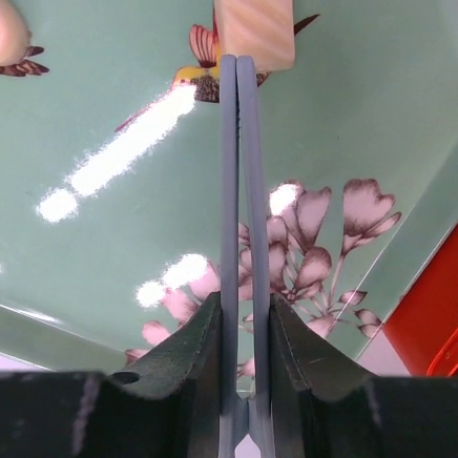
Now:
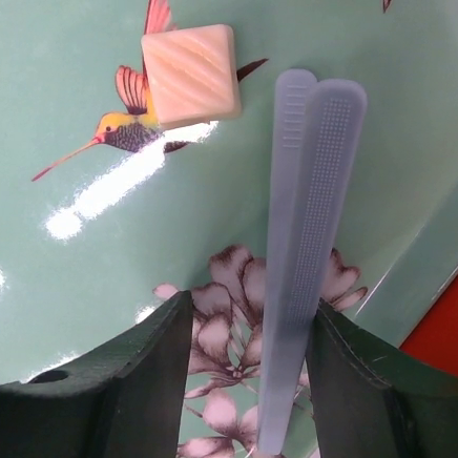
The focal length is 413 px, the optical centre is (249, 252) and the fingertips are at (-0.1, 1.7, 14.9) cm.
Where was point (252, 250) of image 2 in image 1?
[305, 184]
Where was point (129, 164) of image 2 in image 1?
[200, 112]
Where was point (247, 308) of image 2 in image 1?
[300, 236]
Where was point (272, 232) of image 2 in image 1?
[322, 168]
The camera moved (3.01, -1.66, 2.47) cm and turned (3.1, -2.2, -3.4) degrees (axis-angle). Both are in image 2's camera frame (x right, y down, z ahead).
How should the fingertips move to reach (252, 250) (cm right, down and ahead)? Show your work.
In image 1: (305, 184)
Lens distortion: small
Corrected for the turn = (305, 184) rotated by (-3.1, 2.2, 3.4) degrees = (324, 210)
Parallax in x = 324 - 252 = 72 px
Pixels from centre = 324 - 249 = 75 px
Depth = (focal length * move right - pixels from centre * move ahead) / parallax = (413 * 3.01 - 75 * 2.47) / 72 = (1243.13 - 185.25) / 72 = 1057.88 / 72 = 14.7 cm
Right of the camera = (x - centre x) * depth / focal length = (252 - 249) * 14.7 / 413 = 0.1 cm
Down from the camera = (y - centre y) * depth / focal length = (250 - 252) * 14.7 / 413 = -0.1 cm
From the fingertips = (right, down, depth) - fingertips = (0.1, -0.1, 14.7) - (-0.1, 1.7, 14.9) = (0.2, -1.8, -0.2) cm
Between the fingers? maybe
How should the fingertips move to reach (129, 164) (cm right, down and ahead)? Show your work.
In image 1: (200, 112)
Lens distortion: small
Corrected for the turn = (200, 112) rotated by (-3.1, 2.2, 3.4) degrees = (224, 135)
Parallax in x = 224 - 129 = 95 px
Pixels from centre = 224 - 249 = -25 px
Depth = (focal length * move right - pixels from centre * move ahead) / parallax = (413 * 3.01 - (-25) * 2.47) / 95 = (1243.13 - (-61.75)) / 95 = 1304.88 / 95 = 13.7 cm
Right of the camera = (x - centre x) * depth / focal length = (129 - 249) * 13.7 / 413 = -4.0 cm
Down from the camera = (y - centre y) * depth / focal length = (164 - 252) * 13.7 / 413 = -2.9 cm
From the fingertips = (right, down, depth) - fingertips = (-4.0, -2.9, 13.7) - (-0.1, 1.7, 14.9) = (-3.9, -4.6, -1.2) cm
Between the fingers? no
